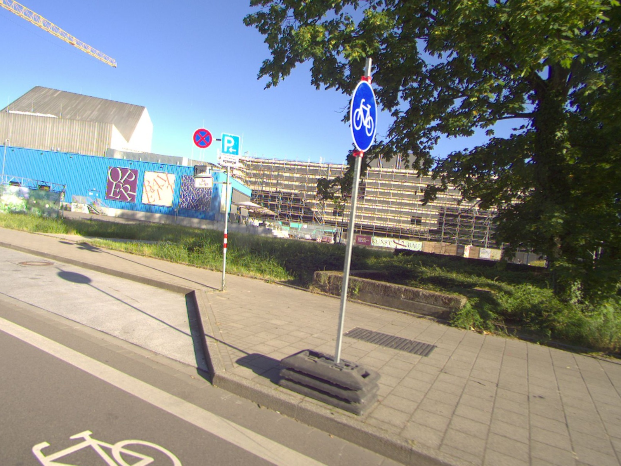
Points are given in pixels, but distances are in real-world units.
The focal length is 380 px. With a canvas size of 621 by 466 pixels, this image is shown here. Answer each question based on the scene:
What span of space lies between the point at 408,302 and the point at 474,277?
4825 mm

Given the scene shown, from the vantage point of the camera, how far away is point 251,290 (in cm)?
853

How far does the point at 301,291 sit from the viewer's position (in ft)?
29.6

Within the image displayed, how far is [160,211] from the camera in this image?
51.5 meters

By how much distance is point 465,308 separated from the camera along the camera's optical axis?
722 cm

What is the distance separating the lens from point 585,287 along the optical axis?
7986 mm

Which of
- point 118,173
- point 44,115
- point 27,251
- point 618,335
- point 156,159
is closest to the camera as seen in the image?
point 618,335

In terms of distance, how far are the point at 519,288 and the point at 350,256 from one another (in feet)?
17.9

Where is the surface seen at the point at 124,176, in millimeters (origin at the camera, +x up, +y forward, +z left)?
(7432, 51621, 25762)

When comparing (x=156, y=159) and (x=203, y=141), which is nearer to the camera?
(x=203, y=141)

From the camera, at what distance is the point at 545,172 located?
823 centimetres

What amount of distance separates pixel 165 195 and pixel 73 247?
133 ft

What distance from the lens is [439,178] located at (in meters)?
11.6

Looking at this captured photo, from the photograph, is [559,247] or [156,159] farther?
[156,159]

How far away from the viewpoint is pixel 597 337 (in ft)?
21.8

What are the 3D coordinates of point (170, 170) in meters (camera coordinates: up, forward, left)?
(8.18, 51.51, 19.09)

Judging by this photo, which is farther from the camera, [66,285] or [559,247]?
[66,285]

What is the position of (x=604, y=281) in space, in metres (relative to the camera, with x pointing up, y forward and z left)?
(-0.80, 6.73, -4.94)

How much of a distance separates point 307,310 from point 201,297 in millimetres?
2115

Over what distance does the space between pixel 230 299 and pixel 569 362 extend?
18.4 ft

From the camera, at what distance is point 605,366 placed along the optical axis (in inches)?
222

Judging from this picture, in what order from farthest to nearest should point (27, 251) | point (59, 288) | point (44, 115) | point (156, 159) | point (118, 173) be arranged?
point (44, 115) → point (156, 159) → point (118, 173) → point (27, 251) → point (59, 288)

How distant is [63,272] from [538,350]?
10019 millimetres
